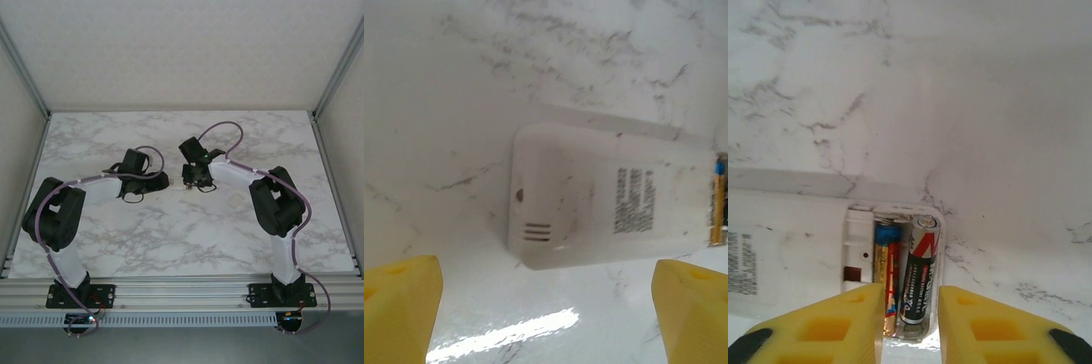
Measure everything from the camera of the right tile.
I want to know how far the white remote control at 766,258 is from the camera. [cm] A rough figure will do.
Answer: From the viewpoint of this photo, the white remote control at 766,258 is 12 cm away.
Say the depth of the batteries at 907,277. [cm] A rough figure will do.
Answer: In this image, the depth of the batteries at 907,277 is roughly 11 cm.
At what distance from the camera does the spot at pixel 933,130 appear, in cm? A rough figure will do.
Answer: The camera is separated from the spot at pixel 933,130 by 12 cm.
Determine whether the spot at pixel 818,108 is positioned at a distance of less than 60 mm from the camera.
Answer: no
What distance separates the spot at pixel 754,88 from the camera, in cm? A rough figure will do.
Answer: The spot at pixel 754,88 sits 13 cm from the camera.
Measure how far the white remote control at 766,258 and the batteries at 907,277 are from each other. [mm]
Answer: The white remote control at 766,258 and the batteries at 907,277 sit about 55 mm from each other.
